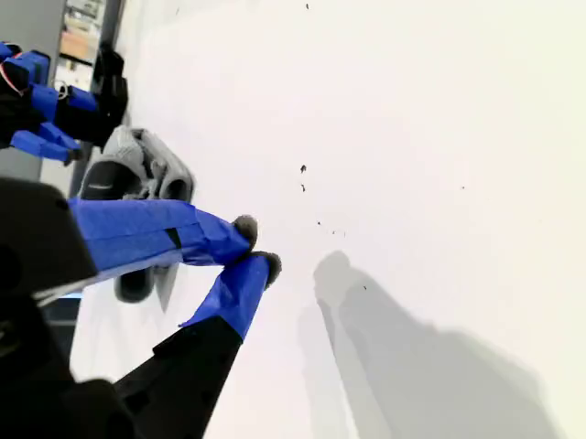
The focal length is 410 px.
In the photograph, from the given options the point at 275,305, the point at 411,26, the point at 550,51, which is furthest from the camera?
the point at 275,305

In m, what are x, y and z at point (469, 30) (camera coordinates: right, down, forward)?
(0.048, -0.052, 0.115)

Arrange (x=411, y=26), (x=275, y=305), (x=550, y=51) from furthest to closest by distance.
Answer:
(x=275, y=305), (x=411, y=26), (x=550, y=51)

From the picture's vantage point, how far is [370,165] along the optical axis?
14.2 centimetres

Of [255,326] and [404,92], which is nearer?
[404,92]

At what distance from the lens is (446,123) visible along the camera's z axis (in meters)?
0.119

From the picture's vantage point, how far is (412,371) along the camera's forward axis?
0.394ft

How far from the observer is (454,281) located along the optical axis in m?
0.112

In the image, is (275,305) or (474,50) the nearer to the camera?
(474,50)

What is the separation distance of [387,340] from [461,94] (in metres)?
0.076

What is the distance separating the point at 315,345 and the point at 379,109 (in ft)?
0.292

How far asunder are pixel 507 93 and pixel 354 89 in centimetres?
5.8

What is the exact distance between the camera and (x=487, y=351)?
103 mm

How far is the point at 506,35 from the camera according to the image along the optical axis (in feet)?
0.349

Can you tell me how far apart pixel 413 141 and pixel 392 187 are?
0.016 metres

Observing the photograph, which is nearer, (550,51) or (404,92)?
(550,51)

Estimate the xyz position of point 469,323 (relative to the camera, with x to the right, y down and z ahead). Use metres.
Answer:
(0.045, 0.027, 0.108)

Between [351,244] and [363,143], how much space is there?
36 mm

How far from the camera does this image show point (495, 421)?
3.90 inches

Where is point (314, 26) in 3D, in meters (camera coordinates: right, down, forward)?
(0.008, -0.080, 0.172)

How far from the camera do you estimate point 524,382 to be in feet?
0.313

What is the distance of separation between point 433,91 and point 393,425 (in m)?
0.100

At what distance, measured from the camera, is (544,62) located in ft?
0.321
